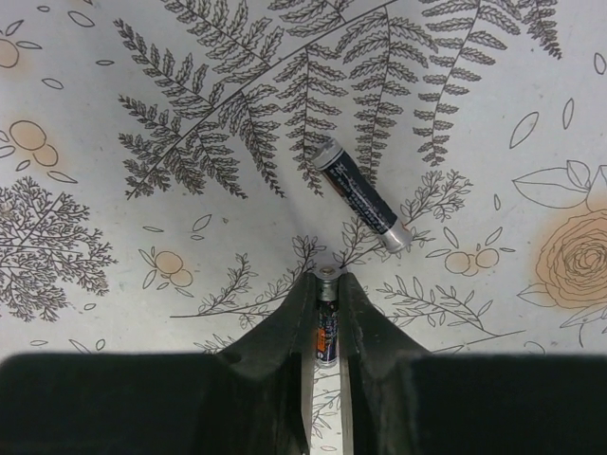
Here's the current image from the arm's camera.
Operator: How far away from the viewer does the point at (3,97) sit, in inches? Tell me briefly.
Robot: In camera coordinates, the point at (3,97) has a depth of 5.2 in.
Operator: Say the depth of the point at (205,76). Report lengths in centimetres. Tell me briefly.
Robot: From the lens, the point at (205,76) is about 12.4 cm away.
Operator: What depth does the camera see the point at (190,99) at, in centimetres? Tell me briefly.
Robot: The estimated depth of the point at (190,99) from the camera is 12.7 cm.
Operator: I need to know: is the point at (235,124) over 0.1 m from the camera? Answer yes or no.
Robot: yes
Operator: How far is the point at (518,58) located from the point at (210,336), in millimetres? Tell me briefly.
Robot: The distance separating the point at (518,58) and the point at (210,336) is roughly 146 mm.
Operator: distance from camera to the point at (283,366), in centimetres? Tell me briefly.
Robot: Relative to the camera, the point at (283,366) sits at a depth of 6.7 cm.
